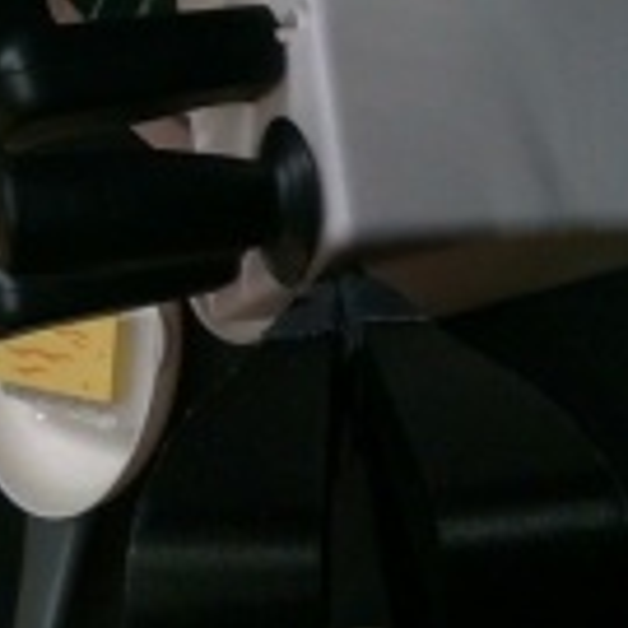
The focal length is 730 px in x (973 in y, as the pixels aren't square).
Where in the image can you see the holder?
(518,48)

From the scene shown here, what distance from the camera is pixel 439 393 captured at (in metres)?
0.10

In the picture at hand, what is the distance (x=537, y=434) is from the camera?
8.6 cm

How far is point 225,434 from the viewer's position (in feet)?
0.29

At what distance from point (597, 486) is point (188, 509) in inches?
1.66

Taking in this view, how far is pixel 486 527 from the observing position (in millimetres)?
75

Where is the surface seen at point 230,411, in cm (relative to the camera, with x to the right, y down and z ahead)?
(-1.1, 0.9, 9.4)

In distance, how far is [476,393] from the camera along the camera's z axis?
95 mm

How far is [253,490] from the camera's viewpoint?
8.0cm

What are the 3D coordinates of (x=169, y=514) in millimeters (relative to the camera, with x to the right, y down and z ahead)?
(-15, 15, 76)

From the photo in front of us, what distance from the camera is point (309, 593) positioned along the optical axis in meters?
0.07

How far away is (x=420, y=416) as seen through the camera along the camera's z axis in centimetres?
9.2
